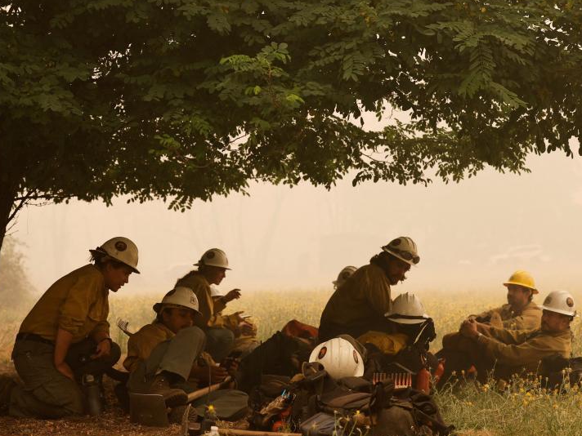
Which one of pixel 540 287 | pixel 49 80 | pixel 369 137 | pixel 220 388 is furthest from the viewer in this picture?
pixel 540 287

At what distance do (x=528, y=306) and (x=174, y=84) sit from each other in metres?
5.22

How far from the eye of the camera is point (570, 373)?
30.7ft

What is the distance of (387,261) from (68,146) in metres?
3.45

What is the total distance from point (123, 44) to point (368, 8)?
2.83 metres

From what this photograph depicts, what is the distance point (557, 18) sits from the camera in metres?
8.43

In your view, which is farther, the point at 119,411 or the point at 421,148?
the point at 421,148

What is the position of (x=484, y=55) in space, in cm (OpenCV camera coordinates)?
(165, -139, 762)

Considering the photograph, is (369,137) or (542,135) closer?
(542,135)

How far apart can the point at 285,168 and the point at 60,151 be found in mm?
4732

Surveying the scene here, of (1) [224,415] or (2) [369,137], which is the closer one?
(1) [224,415]

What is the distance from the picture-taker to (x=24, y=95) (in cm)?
726

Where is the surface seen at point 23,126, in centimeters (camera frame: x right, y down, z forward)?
(-239, -82, 794)

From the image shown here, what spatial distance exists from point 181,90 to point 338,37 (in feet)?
4.81

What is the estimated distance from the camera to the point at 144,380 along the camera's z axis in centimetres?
821

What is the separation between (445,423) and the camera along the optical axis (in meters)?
7.40

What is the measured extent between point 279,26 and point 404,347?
136 inches

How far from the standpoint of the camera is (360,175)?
12.3 metres

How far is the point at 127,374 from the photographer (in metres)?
8.91

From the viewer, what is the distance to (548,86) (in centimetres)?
886

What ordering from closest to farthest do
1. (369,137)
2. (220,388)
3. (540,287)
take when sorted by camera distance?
1. (220,388)
2. (369,137)
3. (540,287)

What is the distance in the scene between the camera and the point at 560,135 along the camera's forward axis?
9.36 meters

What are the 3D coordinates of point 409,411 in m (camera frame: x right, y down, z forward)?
(0.88, 1.44, 6.66)
